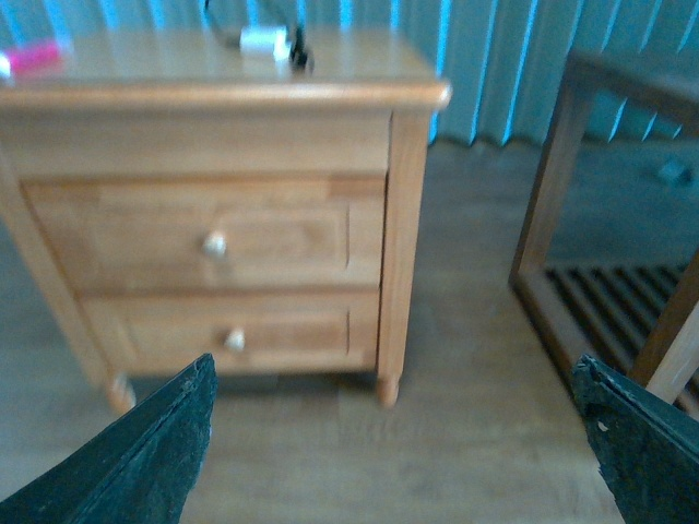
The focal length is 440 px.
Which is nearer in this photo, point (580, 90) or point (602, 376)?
point (602, 376)

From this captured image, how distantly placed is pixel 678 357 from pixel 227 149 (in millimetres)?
543

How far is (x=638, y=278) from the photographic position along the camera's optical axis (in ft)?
2.927

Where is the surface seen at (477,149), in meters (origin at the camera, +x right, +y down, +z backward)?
(0.476, -0.443, -1.619)

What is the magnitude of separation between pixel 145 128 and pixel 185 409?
1.285ft

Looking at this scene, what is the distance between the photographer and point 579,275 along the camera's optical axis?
0.911m

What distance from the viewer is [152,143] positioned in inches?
16.25

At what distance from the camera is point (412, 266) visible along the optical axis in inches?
20.19

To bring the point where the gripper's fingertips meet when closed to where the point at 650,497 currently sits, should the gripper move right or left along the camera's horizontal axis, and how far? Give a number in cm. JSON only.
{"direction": "right", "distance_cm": 4.6}

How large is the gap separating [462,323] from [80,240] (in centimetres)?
65.0

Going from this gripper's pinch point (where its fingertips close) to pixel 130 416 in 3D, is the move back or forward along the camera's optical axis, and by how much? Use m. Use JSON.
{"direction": "back", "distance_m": 0.025}

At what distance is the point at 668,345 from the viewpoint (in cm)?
48.3

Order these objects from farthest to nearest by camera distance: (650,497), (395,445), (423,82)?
(395,445)
(423,82)
(650,497)

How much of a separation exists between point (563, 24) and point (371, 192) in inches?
56.87

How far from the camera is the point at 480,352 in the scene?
0.785 m

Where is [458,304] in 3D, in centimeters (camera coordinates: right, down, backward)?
(22.1, 7.5, -89.1)

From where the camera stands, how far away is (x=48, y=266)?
492 millimetres

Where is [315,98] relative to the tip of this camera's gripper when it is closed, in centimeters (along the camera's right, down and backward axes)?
(-3.9, -17.3, -28.5)

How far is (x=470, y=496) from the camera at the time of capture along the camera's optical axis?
1.895 ft

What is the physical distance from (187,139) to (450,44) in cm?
143.0

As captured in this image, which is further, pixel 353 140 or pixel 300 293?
pixel 300 293

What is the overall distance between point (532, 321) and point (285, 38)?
2.187 feet

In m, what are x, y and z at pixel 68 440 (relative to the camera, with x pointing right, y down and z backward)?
(-0.420, 0.258, -0.641)

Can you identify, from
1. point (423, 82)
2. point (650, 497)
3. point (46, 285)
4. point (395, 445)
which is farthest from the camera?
point (395, 445)

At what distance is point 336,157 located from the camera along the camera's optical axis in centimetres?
42.9

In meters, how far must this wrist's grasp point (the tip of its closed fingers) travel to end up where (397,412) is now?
0.620
